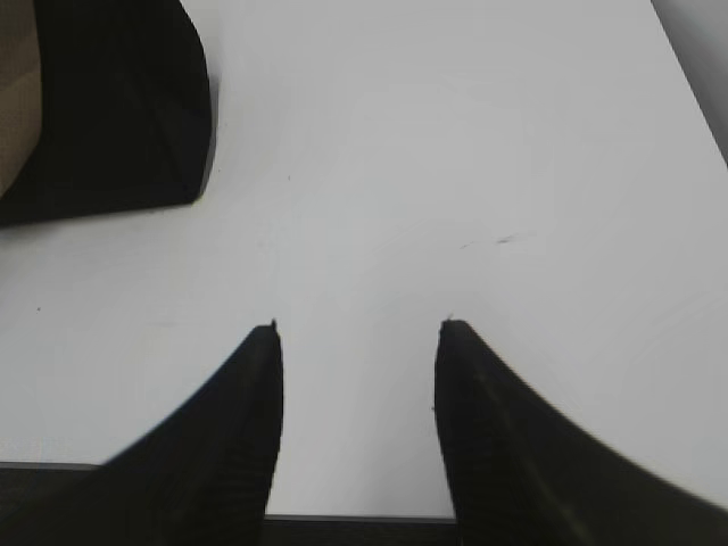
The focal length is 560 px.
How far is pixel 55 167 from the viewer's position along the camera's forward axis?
14.44 inches

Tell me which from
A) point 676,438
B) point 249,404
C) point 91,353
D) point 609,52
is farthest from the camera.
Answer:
point 609,52

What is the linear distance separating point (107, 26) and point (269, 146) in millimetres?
143

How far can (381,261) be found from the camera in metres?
0.369

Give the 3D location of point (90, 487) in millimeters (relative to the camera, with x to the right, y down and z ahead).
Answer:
(-32, 27, 65)

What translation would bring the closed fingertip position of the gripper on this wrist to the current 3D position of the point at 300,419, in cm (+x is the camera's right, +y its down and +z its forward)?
(-3.6, 6.9, 19.5)

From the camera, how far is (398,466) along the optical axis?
0.299 m

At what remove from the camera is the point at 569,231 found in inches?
14.66

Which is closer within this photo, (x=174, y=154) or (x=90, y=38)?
(x=90, y=38)

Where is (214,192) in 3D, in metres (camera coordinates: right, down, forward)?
(-0.111, -0.044, 0.409)

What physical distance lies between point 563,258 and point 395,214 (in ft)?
0.376

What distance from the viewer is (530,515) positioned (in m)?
0.065

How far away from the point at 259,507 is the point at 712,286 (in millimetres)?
337

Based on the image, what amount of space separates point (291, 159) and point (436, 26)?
0.625ft

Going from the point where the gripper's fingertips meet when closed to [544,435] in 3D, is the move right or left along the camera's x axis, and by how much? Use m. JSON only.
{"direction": "right", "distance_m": 0.026}

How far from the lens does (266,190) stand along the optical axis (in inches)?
16.02

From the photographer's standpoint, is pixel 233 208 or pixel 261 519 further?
pixel 233 208

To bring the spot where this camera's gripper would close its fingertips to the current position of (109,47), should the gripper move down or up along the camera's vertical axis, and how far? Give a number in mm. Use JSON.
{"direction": "up", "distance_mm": 142}

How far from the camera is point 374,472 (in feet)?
0.979

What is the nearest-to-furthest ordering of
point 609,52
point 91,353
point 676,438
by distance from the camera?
point 676,438 → point 91,353 → point 609,52

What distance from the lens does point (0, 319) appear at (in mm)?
362

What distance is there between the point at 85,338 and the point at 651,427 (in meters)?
0.334

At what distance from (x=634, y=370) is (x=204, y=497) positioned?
1.017ft

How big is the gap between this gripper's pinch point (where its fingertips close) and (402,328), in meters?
0.223

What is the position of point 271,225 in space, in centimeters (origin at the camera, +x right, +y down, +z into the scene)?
(-6.7, -1.9, 39.0)

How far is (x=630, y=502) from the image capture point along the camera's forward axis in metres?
0.061

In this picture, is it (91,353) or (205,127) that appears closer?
(91,353)
